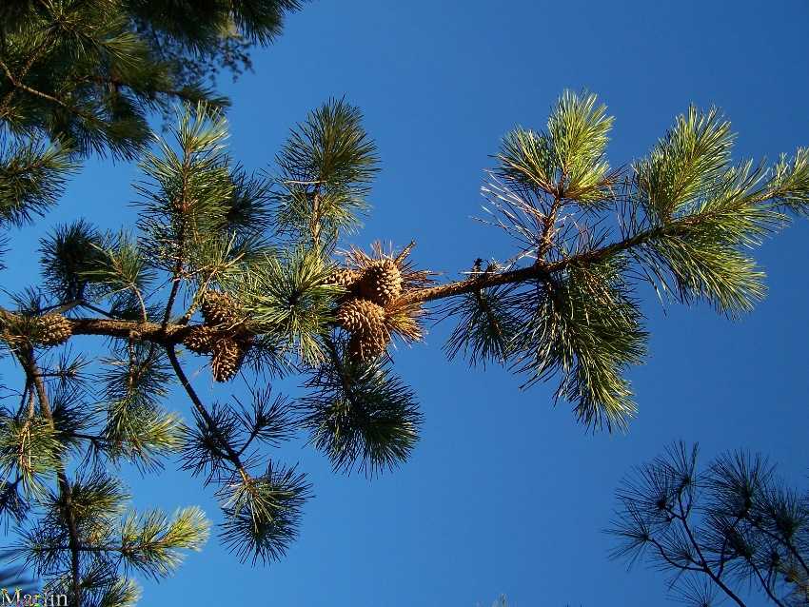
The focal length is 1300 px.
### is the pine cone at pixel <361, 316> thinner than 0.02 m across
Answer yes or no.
no

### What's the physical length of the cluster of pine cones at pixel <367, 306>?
approximately 0.12 m

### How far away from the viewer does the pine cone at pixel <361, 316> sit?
approximately 1.50 m

